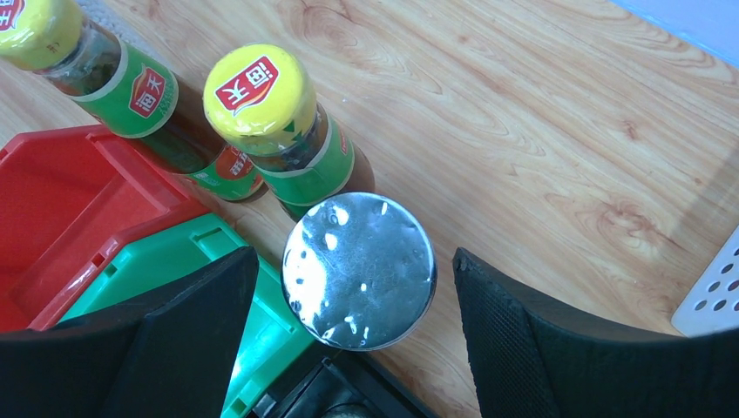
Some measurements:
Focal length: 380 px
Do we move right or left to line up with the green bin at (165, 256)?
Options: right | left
left
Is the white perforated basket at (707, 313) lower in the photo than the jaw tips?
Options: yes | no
yes
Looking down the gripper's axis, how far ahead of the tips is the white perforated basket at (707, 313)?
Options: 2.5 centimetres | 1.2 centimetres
1.2 centimetres
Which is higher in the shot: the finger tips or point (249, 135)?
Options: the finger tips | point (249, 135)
point (249, 135)
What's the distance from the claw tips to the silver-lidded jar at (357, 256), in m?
0.015 metres.
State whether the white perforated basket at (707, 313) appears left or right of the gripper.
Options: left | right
right
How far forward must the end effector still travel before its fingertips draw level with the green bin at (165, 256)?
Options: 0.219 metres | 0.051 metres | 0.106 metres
0.051 metres
